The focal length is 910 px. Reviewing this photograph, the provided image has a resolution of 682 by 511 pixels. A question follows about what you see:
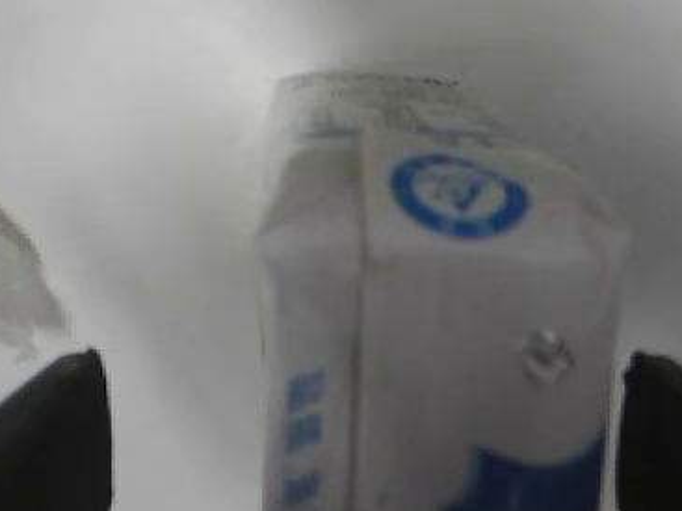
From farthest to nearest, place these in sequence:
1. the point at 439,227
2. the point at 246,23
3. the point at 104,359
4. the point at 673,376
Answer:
the point at 104,359 > the point at 246,23 > the point at 673,376 > the point at 439,227

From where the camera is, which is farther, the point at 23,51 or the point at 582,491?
the point at 23,51

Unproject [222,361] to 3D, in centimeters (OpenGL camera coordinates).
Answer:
(-2.6, -2.3, -20.6)

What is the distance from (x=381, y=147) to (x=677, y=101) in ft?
0.372

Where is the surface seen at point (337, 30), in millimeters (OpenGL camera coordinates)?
(-1, 46, -185)

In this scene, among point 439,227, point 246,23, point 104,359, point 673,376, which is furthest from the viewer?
point 104,359

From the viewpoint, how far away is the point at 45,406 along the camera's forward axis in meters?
0.103

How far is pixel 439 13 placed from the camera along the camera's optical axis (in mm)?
185

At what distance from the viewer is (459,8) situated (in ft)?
0.605

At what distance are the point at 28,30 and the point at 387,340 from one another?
12.7 centimetres

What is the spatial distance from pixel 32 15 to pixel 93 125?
0.98 inches

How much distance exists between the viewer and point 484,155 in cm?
10.2

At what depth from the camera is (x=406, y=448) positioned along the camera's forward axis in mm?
97

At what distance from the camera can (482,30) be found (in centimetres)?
18.6

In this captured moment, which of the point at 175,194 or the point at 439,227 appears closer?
the point at 439,227

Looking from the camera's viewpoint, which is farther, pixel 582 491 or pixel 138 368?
pixel 138 368

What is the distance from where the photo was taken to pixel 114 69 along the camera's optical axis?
18.7 cm

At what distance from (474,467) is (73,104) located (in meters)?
0.127

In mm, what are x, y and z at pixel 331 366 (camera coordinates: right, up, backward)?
(-1, -11, -94)

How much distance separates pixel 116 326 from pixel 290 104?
0.065 meters

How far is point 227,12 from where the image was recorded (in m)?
0.184

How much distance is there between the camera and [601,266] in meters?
0.090

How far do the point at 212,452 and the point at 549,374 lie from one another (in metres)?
0.135
